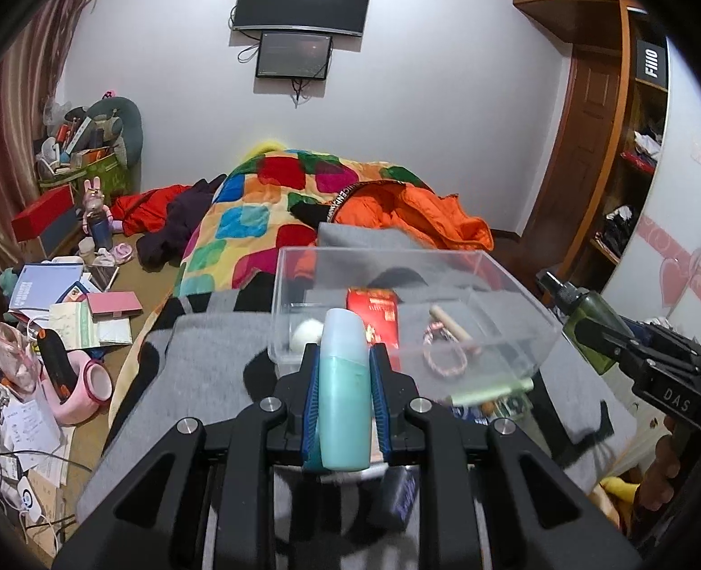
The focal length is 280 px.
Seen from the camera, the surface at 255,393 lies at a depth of 21.3 cm.
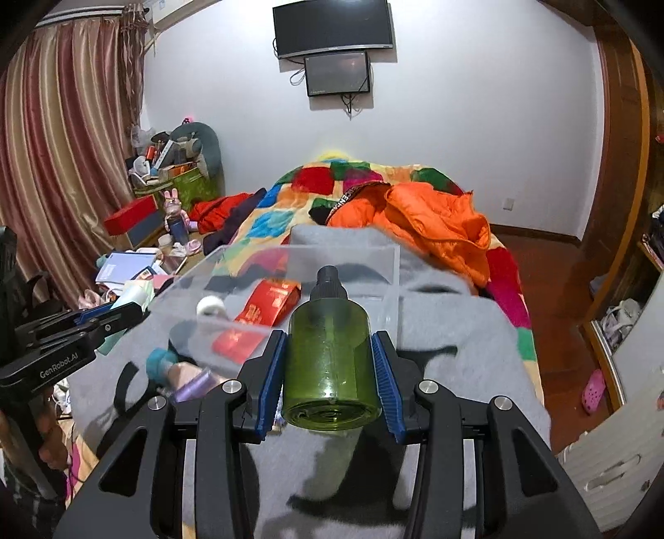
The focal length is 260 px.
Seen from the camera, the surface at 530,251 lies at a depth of 145.3 cm.
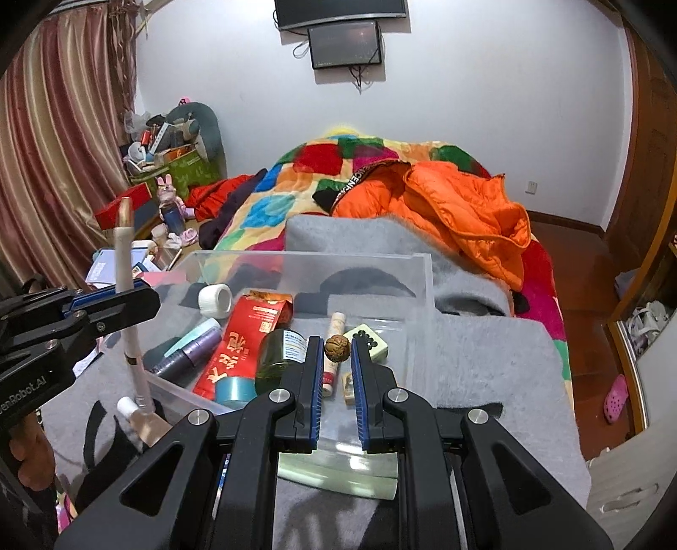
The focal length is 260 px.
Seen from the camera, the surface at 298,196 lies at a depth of 67.4 cm.
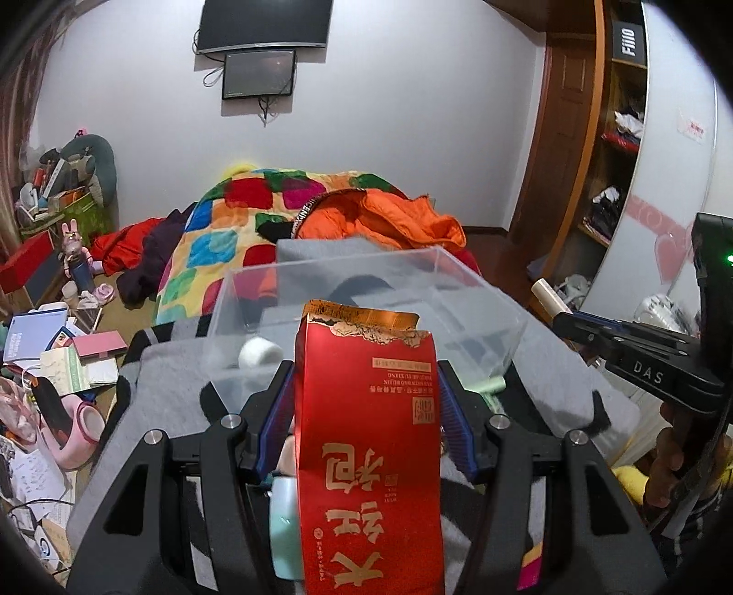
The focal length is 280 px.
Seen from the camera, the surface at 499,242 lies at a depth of 228.1 cm.
